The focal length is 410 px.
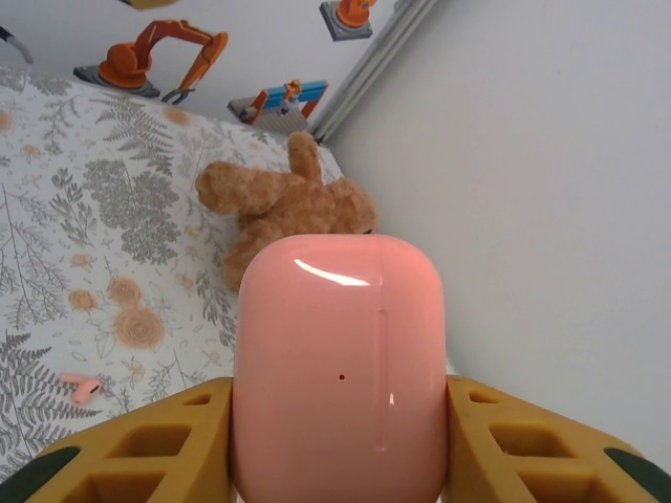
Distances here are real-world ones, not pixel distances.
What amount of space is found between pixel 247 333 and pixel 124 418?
1.03 inches

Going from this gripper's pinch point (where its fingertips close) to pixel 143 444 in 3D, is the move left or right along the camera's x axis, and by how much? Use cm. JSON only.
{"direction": "left", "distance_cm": 3.5}

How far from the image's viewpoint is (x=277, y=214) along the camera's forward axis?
0.528 metres

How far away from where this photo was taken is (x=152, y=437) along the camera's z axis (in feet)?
0.238

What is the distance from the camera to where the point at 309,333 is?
81mm

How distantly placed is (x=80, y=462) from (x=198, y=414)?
19 millimetres

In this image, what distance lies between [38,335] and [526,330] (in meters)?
0.616

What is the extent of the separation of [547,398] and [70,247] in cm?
64.9

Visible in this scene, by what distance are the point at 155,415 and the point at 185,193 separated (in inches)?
19.93

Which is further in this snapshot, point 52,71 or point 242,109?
point 242,109

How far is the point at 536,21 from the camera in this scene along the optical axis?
2.078 ft

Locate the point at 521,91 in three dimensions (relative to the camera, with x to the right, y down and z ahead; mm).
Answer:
(292, -251, 648)

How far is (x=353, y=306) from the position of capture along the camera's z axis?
82 millimetres

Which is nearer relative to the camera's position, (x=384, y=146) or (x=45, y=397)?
(x=45, y=397)

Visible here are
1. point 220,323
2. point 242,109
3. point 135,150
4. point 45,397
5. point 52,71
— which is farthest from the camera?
point 242,109

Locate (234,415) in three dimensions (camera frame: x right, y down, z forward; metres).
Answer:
(-0.021, 0.033, 0.083)

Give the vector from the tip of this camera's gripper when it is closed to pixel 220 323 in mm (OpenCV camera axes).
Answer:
(-128, 46, 359)

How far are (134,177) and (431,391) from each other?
51.4 cm

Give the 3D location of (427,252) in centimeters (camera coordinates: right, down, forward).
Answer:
(16.7, 0.3, 76.4)

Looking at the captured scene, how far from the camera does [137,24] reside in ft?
1.938

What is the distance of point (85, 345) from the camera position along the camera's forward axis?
0.357m

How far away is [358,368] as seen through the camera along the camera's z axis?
0.080m

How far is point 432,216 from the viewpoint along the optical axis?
0.759 meters

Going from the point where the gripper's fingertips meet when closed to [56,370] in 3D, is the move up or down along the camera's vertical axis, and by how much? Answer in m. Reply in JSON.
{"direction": "down", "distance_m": 0.063}

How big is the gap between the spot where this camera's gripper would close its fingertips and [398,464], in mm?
20

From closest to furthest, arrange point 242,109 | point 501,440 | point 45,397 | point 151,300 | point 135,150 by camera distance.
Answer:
point 501,440 → point 45,397 → point 151,300 → point 135,150 → point 242,109

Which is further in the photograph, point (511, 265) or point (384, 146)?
point (384, 146)
